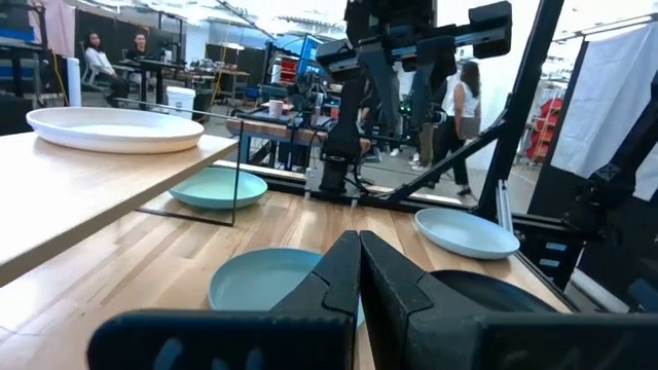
* **viewer distance to the black plate @ (487, 291):** 0.467m
* **tool tip to the white plate @ (158, 138) along axis:** 0.263m
* **Own-frame vertical TCP shift toward the black plate @ (487, 291):** down
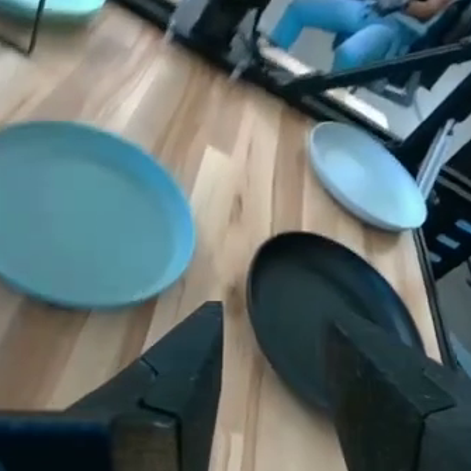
* **viewer distance to the pale blue-green plate @ (71, 208):** 0.374m
* **tool tip to the black plate @ (314, 283) along axis:** 0.324m
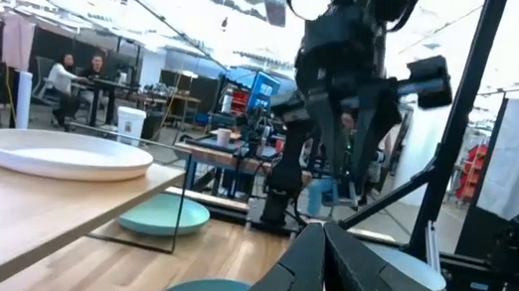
* **viewer distance to the white plate @ (28, 157):** 0.327m
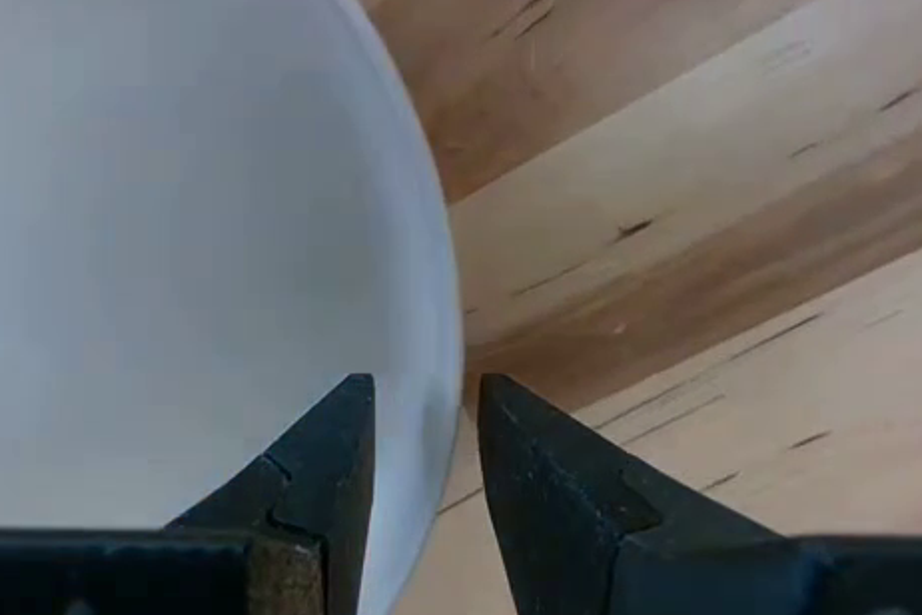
* **viewer distance to the white plate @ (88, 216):** 0.121m
